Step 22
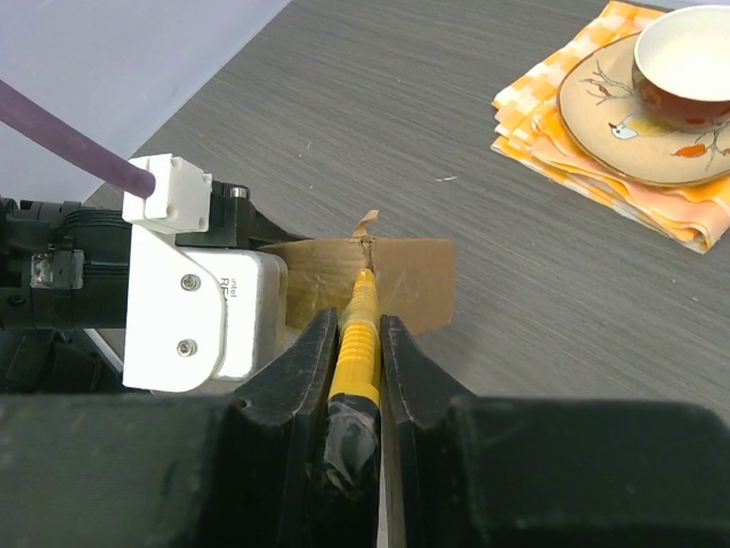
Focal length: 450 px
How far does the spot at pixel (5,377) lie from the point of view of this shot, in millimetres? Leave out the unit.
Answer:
369
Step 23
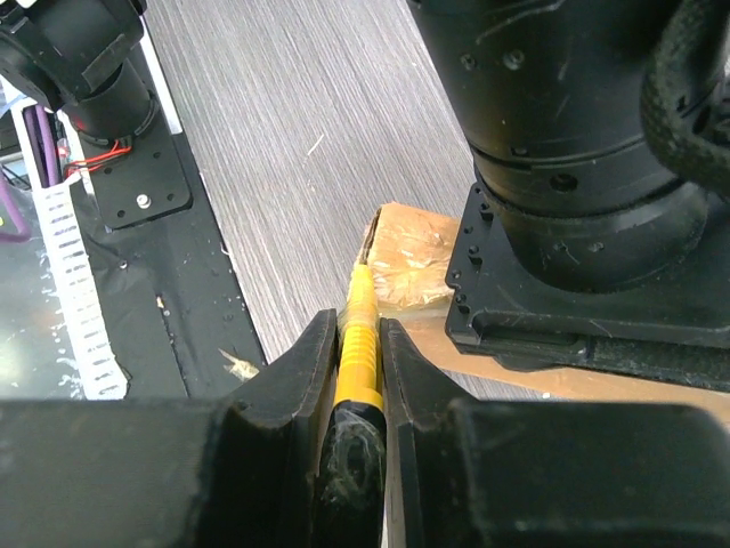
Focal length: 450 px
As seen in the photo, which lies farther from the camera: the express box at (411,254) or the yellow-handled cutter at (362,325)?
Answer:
express box
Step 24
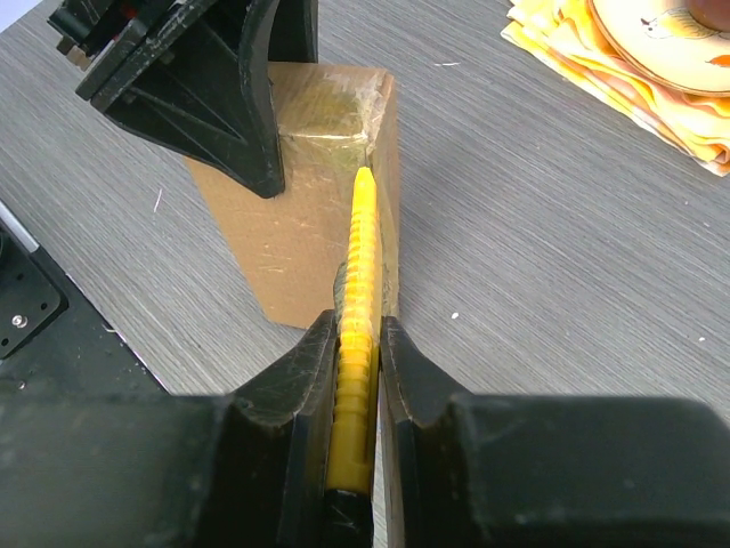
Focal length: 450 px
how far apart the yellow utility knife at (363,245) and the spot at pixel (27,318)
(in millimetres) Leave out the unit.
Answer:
366
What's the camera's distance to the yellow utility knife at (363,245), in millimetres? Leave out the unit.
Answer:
135
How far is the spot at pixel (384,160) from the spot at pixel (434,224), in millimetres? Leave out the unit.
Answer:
172
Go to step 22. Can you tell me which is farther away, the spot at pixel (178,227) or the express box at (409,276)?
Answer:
express box at (409,276)
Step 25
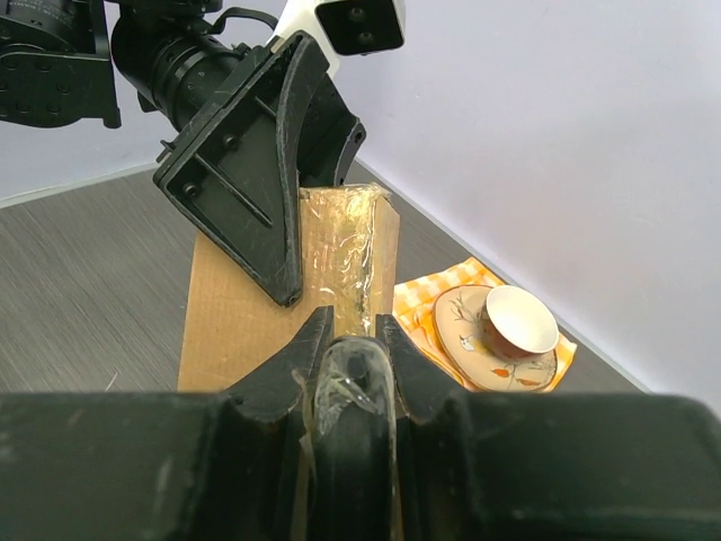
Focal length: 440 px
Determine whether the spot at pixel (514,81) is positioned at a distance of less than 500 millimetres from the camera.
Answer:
No
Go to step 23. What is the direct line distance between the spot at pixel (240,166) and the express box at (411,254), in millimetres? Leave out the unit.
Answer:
242
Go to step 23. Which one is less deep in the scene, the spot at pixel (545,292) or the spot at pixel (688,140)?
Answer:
spot at pixel (688,140)
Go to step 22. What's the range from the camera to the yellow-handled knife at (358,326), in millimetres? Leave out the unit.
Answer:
116
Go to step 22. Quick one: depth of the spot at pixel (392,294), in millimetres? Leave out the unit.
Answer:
216
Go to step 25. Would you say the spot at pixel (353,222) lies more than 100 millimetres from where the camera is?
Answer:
Yes
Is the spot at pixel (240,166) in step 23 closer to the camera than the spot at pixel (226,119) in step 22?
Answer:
Yes
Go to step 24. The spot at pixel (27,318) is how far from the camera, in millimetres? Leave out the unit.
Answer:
365
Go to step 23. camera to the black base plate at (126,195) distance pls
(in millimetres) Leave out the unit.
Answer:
354
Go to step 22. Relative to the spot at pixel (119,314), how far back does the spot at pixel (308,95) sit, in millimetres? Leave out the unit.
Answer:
417
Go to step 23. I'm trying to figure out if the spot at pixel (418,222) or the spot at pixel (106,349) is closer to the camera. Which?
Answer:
spot at pixel (418,222)
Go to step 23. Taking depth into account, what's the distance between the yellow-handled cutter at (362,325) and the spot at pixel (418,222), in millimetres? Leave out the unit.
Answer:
85
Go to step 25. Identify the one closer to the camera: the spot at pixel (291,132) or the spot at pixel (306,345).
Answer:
spot at pixel (306,345)
